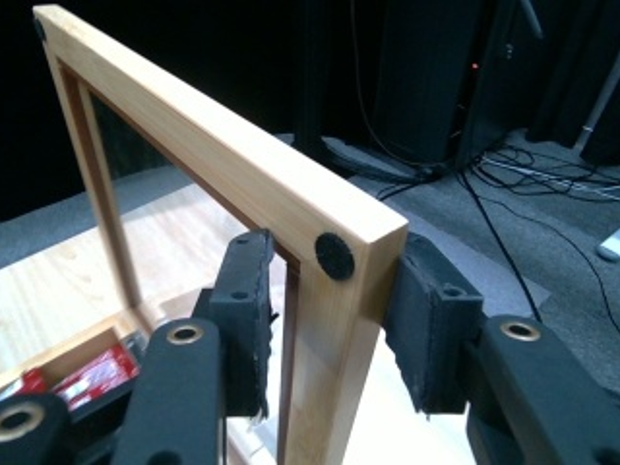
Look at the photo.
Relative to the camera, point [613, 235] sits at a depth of 1.4 m.
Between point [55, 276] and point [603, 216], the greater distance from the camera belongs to point [603, 216].
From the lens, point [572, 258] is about 1.4 m away.
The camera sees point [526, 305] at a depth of 1.3 m.
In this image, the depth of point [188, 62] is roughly 1.4 m.
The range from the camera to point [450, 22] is 1.3 m.
